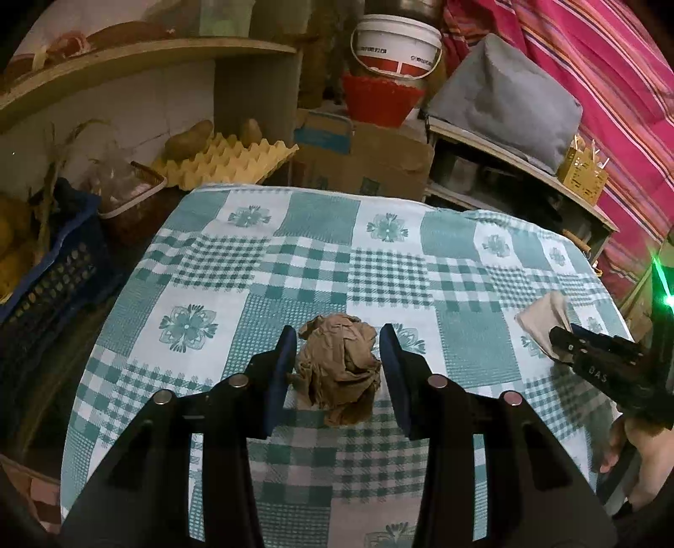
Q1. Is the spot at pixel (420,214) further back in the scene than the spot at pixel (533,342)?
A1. Yes

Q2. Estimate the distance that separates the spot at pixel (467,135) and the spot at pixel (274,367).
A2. Approximately 0.77 metres.

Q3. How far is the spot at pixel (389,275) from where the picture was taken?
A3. Maybe 0.24 metres.

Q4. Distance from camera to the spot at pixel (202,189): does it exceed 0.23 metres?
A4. Yes

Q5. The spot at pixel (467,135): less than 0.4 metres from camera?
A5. No

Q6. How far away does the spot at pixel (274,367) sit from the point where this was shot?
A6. I'd say 0.08 metres.

